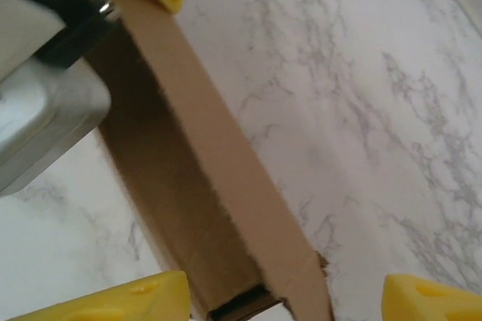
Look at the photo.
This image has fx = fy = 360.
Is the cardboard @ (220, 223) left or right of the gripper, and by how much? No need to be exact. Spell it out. Twenty-five millimetres to the left.
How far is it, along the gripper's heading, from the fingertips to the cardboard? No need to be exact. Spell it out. Forty-one millimetres.
